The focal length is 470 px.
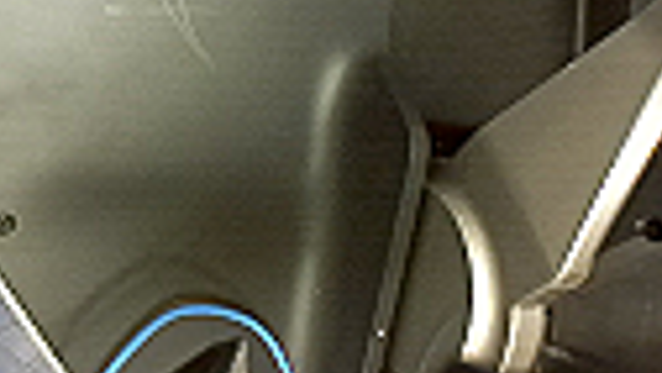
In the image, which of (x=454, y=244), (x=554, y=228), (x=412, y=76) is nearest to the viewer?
(x=554, y=228)

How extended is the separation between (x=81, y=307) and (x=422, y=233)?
163 millimetres

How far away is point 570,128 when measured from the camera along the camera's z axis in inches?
7.20

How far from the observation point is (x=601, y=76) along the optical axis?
0.175m

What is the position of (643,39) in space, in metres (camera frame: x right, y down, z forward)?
(0.105, -0.050, 0.164)

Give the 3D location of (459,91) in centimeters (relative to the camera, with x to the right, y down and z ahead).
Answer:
(8.5, -6.3, 32.0)

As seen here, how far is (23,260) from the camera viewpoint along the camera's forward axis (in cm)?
19.4

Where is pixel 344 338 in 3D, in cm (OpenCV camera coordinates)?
(0.7, 8.1, 25.3)

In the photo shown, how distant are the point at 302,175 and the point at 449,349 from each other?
10.8 centimetres

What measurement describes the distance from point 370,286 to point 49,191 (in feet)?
0.514

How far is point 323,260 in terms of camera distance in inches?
9.97

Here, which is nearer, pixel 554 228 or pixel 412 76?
pixel 554 228

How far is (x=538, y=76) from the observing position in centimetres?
35.5

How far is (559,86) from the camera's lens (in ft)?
0.620

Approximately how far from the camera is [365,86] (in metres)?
0.245

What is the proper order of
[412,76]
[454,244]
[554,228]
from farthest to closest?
[412,76] > [454,244] > [554,228]

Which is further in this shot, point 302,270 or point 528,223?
point 302,270

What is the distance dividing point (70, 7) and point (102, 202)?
0.085 meters

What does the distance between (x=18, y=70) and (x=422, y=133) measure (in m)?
0.180

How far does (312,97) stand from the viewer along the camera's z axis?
0.244 meters

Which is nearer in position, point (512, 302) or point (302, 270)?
point (512, 302)

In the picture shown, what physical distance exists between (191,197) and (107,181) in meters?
0.039

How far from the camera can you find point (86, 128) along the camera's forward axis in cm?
20.0
